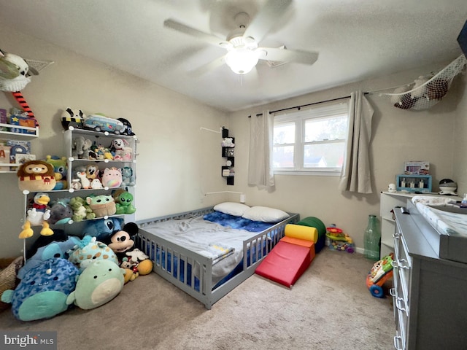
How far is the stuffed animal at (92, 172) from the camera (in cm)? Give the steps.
Edges: (92, 164), (92, 179)
Actual size: about 16.5 cm
Size in pixels = 179 - 164 = 15 px
Focal length: about 180 px
Depth = focal length * actual size / size in pixels = 180 * 16.5 / 15 = 198.0 cm
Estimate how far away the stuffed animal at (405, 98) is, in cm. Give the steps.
Edges: (390, 99), (416, 99)
Actual size: about 29.5 cm
Size in pixels = 416 - 390 = 26 px
Depth = focal length * actual size / size in pixels = 180 * 29.5 / 26 = 204.2 cm
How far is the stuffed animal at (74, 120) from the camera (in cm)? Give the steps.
Edges: (60, 118), (84, 118)
Actual size: about 23.7 cm
Size in pixels = 84 - 60 = 24 px
Depth = focal length * actual size / size in pixels = 180 * 23.7 / 24 = 177.8 cm
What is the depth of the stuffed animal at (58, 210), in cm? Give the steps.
Edges: (62, 198), (62, 224)
Actual size: about 23.4 cm
Size in pixels = 224 - 198 = 26 px
Depth = focal length * actual size / size in pixels = 180 * 23.4 / 26 = 162.0 cm
